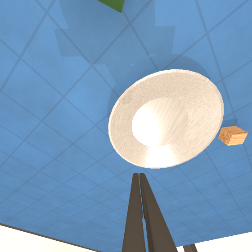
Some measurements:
How much distance separates the camera from the plate at [166, 118]? (in meters) Digits only.
0.158

In three-dimensional space, how far apart are the block at [232, 135] and the plate at [166, 118]? (in meters) Digits only.
0.100

At what distance from the camera does the block at [232, 135] appear? (in meters) Digits only.
0.153

How far is the point at [11, 57] from where the picture was taken? (in meters) Digits only.
0.122

distance from camera to the point at [87, 17]? (in meters) Digits only.
0.105

Depth to the point at [146, 122], please. (in meters) Digits only.
0.161

